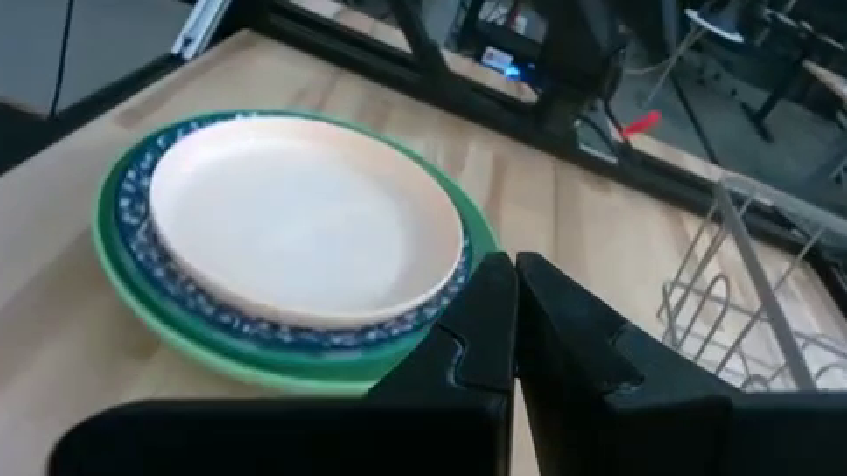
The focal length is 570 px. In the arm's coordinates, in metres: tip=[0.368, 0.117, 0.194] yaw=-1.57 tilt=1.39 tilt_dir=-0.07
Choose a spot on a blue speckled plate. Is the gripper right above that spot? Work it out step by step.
Blue speckled plate: at (137, 214)
Going straight down, the gripper lands: below the picture
Gap right in the picture ≈ -0.141 m
Gap up in the picture ≈ 0.161 m
Picture right, in the arm's axes = (cos(yaw), sin(yaw)) = (cos(-1.57), sin(-1.57)) = (0.001, -1.000)
Picture up, in the arm's axes = (-sin(yaw), cos(yaw)) = (1.000, 0.001)
Move = gap right × picture right + gap up × picture up = -0.141 × (0.001, -1.000) + 0.161 × (1.000, 0.001) = (0.161, 0.141) m
New position = tip + move = (0.368, 0.117) + (0.161, 0.141) = (0.529, 0.258) m
Length of the move = √(0.161² + 0.141²) = 0.214 m
Lined up (within 0.02 m)? 0.214 ≥ 0.02, so no
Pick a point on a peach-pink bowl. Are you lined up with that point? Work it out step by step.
Peach-pink bowl: at (307, 221)
Going straight down, the gripper lands: below the picture
Gap right in the picture ≈ -0.058 m
Gap up in the picture ≈ 0.190 m
Picture right, in the arm's axes = (cos(yaw), sin(yaw)) = (cos(-1.57), sin(-1.57)) = (0.001, -1.000)
Picture up, in the arm's axes = (-sin(yaw), cos(yaw)) = (1.000, 0.001)
Move = gap right × picture right + gap up × picture up = -0.058 × (0.001, -1.000) + 0.190 × (1.000, 0.001) = (0.190, 0.058) m
New position = tip + move = (0.368, 0.117) + (0.190, 0.058) = (0.558, 0.175) m
Length of the move = √(0.190² + 0.058²) = 0.199 m
Lined up (within 0.02 m)? 0.199 ≥ 0.02, so no
